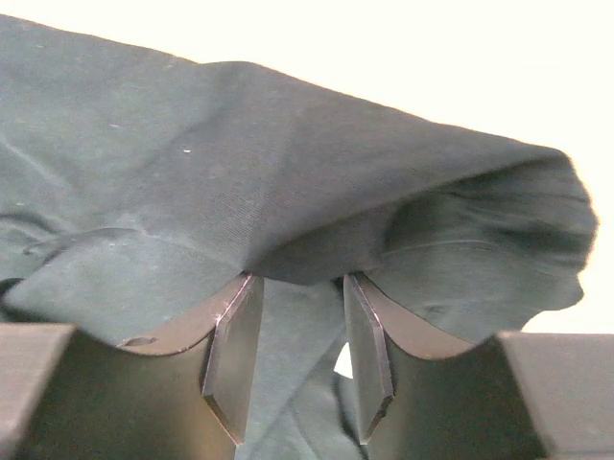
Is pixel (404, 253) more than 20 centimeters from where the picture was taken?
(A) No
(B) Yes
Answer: A
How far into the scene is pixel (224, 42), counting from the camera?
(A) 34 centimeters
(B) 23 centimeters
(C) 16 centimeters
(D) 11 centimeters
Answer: C
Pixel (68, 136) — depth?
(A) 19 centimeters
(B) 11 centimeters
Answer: A
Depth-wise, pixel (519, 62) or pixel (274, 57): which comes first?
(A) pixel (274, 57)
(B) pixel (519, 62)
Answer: B
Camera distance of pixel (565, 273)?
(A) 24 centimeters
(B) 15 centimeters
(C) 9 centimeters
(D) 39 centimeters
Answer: B
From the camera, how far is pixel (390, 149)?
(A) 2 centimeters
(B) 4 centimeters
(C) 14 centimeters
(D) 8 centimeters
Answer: C
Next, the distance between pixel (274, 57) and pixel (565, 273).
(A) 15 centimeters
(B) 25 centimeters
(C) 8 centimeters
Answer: A
